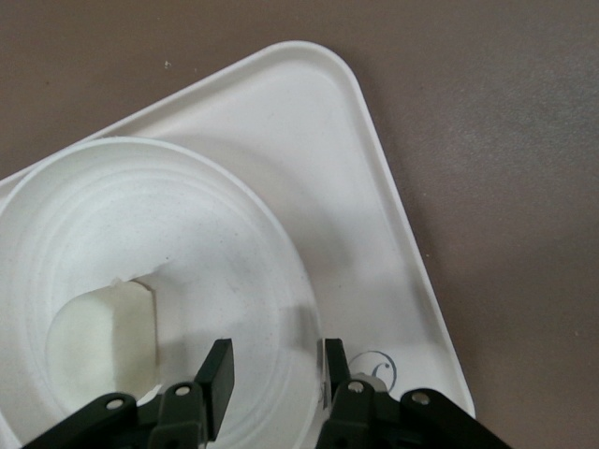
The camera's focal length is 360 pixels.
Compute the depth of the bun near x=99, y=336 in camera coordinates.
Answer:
Depth: 16.6 cm.
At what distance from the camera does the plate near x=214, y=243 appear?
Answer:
I'd estimate 19.0 cm.
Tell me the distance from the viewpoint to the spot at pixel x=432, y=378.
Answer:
Roughly 17.7 cm.
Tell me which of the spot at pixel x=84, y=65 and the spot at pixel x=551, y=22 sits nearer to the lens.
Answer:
Should be the spot at pixel x=551, y=22.
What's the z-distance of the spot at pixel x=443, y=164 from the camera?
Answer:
About 17.0 cm from the camera.
